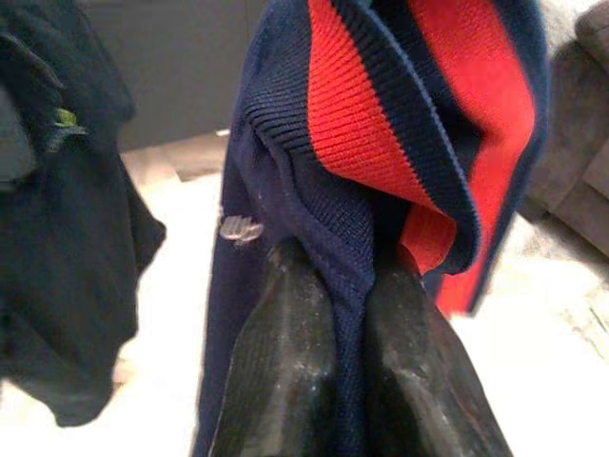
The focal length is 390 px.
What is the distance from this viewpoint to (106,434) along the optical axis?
696 mm

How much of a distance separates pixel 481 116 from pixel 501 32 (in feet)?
0.047

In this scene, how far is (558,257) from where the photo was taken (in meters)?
1.010

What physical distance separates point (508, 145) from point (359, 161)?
0.034 meters

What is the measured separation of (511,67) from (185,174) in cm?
117.5

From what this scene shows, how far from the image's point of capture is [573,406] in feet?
2.546

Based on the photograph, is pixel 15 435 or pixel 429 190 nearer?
pixel 429 190

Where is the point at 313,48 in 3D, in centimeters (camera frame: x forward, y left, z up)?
(6.5, -0.1, 3.0)

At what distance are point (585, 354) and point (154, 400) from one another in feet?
3.010

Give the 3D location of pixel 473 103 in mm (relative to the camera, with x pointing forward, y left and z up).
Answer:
(69, -30, 22)

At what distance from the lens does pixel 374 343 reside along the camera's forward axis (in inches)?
2.38

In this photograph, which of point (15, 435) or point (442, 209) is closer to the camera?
point (442, 209)

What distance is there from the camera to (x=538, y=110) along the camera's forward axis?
7.6cm

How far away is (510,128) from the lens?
7.4 cm

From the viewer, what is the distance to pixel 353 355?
0.064 m

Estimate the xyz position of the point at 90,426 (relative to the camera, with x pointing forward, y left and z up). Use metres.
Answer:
(0.705, 0.401, -0.368)

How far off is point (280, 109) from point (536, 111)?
0.166 feet

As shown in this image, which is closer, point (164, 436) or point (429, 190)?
point (429, 190)

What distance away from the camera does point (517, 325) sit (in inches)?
34.68

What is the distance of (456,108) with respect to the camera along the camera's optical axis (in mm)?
69

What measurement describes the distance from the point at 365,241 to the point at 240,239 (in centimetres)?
5.8
